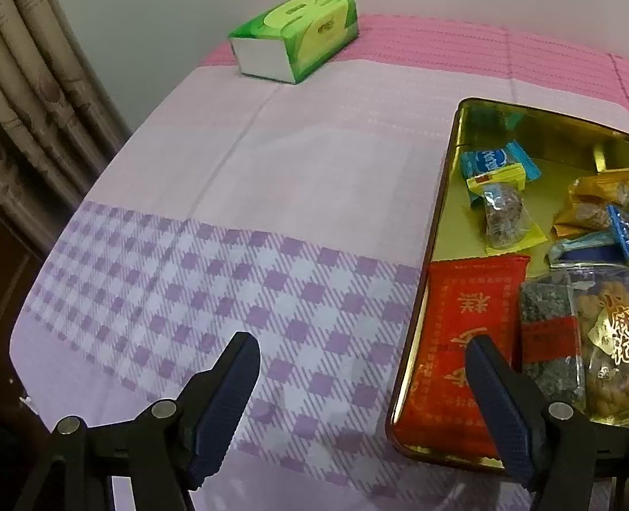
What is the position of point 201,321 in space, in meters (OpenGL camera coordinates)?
(-0.076, -0.044, -0.226)

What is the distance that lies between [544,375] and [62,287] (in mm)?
371

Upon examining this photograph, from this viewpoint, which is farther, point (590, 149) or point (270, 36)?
point (270, 36)

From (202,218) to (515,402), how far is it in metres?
0.26

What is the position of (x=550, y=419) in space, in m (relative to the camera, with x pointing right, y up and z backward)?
(0.054, -0.040, -0.064)

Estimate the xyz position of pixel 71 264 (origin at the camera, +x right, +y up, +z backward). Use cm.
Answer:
(-23.8, -1.1, -28.8)

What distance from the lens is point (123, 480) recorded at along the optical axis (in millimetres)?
177

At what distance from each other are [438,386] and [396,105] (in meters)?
0.25

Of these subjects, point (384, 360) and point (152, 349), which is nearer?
point (384, 360)

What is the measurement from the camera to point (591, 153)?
0.683ft

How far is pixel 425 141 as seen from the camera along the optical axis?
0.27m

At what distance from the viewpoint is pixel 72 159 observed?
762 millimetres

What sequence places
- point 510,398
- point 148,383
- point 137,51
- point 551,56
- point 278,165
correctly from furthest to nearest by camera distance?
point 137,51
point 551,56
point 278,165
point 148,383
point 510,398

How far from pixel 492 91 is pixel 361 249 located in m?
0.22

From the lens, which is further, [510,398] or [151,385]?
[151,385]

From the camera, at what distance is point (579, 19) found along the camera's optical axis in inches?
11.48

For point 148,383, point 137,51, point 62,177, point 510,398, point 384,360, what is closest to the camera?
point 510,398

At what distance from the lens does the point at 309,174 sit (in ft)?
0.91

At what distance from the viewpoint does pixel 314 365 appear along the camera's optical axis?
19.7 cm

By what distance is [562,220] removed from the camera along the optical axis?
7.85 inches

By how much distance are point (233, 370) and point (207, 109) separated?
34.9cm

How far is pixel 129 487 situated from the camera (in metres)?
0.17

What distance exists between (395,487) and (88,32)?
1005mm
